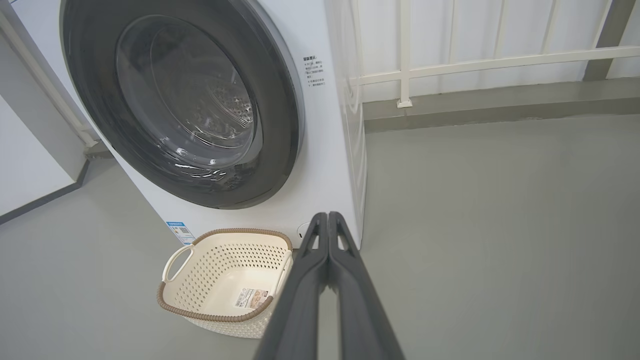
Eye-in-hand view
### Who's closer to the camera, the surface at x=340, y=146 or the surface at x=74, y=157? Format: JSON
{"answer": "surface at x=340, y=146"}

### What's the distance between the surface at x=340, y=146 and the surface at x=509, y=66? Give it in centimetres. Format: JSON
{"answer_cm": 103.0}

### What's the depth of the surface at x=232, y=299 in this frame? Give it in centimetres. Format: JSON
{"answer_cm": 59.6}

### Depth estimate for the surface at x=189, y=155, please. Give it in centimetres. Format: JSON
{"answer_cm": 55.6}

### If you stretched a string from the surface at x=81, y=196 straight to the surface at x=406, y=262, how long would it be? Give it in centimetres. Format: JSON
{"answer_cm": 163.9}

